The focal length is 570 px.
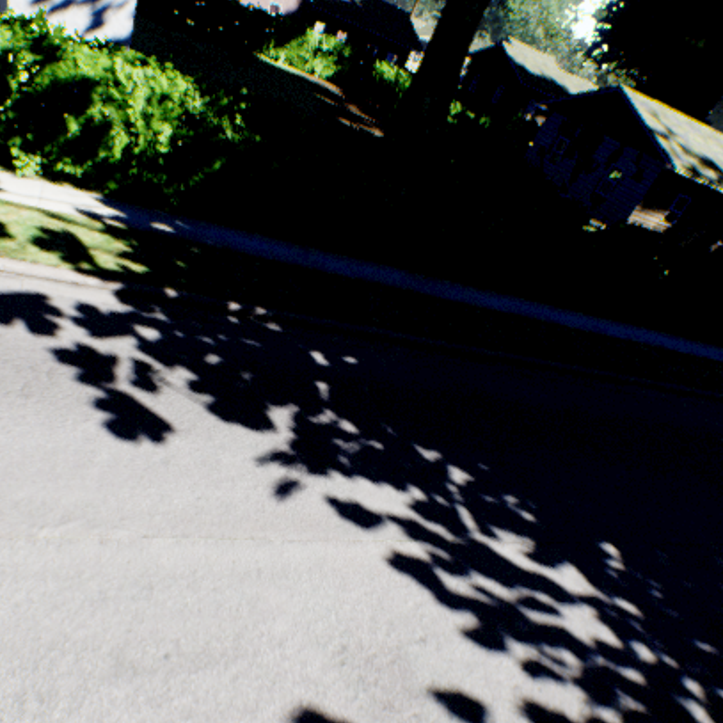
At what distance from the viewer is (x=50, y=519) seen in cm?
442

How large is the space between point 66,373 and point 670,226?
3432 cm

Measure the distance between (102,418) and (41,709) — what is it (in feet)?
9.82

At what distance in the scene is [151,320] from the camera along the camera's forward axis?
7625 mm

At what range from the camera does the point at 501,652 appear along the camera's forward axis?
204 inches

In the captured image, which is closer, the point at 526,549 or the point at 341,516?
the point at 341,516

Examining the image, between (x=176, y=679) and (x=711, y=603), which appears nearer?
(x=176, y=679)

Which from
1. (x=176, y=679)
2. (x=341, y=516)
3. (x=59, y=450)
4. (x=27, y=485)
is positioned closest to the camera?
(x=176, y=679)

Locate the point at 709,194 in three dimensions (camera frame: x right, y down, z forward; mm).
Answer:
(17986, -8429, 32892)

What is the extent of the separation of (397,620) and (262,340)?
464 centimetres

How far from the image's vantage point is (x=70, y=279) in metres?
7.57

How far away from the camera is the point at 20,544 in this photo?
413 cm

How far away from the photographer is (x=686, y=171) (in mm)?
30002

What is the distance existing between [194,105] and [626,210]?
27830mm

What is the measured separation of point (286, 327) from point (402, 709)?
5.93 metres

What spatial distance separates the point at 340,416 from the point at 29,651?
4593 mm

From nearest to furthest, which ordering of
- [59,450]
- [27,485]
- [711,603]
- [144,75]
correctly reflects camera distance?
[27,485], [59,450], [711,603], [144,75]

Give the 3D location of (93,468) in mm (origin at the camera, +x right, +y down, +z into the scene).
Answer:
(-2541, 1014, 5067)

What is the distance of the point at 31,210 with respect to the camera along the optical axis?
28.4ft

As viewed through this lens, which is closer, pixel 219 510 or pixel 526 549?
pixel 219 510

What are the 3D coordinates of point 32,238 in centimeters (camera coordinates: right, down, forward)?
(-472, -172, 796)

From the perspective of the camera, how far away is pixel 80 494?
4.76 m

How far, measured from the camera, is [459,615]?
5366 millimetres
